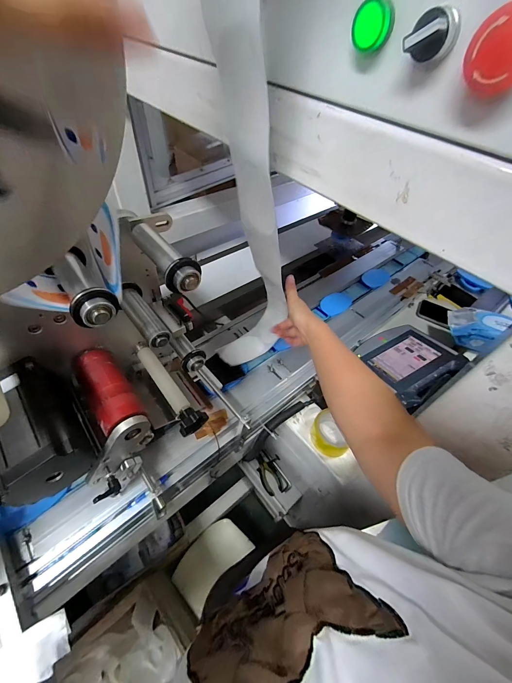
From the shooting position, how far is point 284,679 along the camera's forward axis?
18.2 cm

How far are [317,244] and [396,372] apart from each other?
574 mm

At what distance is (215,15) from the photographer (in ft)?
0.776

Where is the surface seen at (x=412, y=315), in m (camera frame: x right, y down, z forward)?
(0.487, -0.081, 0.899)

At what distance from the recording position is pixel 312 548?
0.837 feet

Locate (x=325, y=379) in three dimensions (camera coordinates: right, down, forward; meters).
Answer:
(0.106, 0.058, 0.442)

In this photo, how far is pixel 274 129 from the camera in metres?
0.329

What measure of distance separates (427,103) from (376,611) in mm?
365

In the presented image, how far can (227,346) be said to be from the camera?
0.669 meters

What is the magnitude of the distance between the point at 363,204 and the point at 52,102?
10.35 inches

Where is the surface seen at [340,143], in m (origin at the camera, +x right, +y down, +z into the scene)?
(0.082, -0.192, 0.280)

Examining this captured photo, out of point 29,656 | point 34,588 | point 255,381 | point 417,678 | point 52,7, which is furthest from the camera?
point 255,381

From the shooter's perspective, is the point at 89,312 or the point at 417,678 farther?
the point at 89,312

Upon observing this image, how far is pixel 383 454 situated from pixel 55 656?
1.568ft

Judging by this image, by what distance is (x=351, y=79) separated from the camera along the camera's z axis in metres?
0.248

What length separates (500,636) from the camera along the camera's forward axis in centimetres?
15.9

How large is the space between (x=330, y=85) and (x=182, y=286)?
0.233m

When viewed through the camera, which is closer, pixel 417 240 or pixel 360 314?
pixel 417 240

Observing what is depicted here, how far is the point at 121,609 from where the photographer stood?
85.7cm

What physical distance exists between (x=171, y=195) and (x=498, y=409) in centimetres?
117.9

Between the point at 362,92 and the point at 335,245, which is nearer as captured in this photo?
the point at 362,92

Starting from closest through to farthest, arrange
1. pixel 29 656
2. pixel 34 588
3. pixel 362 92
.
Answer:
pixel 362 92 < pixel 29 656 < pixel 34 588

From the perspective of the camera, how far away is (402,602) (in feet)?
0.632
